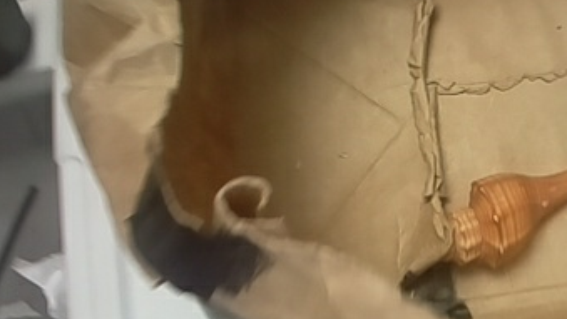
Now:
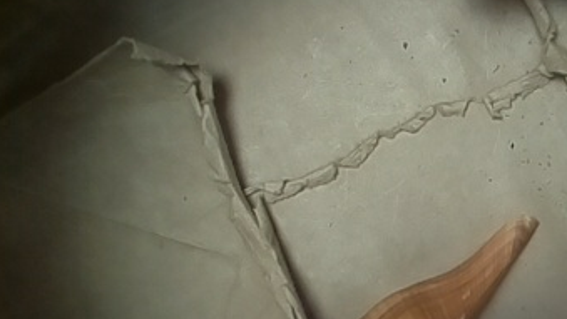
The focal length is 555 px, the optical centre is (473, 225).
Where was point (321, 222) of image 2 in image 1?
[467, 118]
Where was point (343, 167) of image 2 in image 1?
[494, 88]
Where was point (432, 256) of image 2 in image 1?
[534, 163]
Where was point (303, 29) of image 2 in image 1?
out of view
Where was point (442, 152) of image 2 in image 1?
[562, 100]
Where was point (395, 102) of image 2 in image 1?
[541, 60]
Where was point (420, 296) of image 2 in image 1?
[521, 178]
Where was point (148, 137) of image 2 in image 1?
[371, 29]
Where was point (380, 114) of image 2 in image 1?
[529, 64]
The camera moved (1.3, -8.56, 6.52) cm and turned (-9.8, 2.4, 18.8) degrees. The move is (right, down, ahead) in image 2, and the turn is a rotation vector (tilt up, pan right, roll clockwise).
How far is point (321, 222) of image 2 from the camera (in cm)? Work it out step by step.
Match in image 1: (467, 118)
Lens distortion: small
With the camera's turn undone = (467, 118) rotated by (9.8, -2.4, -18.8) degrees = (391, 29)
Parallax in y = 29 - 222 = -193 px
Pixels from centre = 29 - 225 = -196 px
Depth = (focal length · move down - pixels from centre · move ahead) / parallax = (555 · (-8.56) - (-196) · 6.52) / (-193) = (-4750.8 - (-1277.92)) / (-193) = -3472.88 / (-193) = 18.0 cm
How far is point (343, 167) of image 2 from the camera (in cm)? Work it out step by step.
Match in image 1: (494, 88)
Lens distortion: small
With the camera's turn undone = (494, 88) rotated by (9.8, -2.4, -18.8) degrees = (408, -12)
Parallax in y = -12 - 167 = -179 px
Pixels from centre = -12 - 225 = -237 px
Depth = (focal length · move down - pixels from centre · move ahead) / parallax = (555 · (-8.56) - (-237) · 6.52) / (-179) = (-4750.8 - (-1545.24)) / (-179) = -3205.56 / (-179) = 17.9 cm
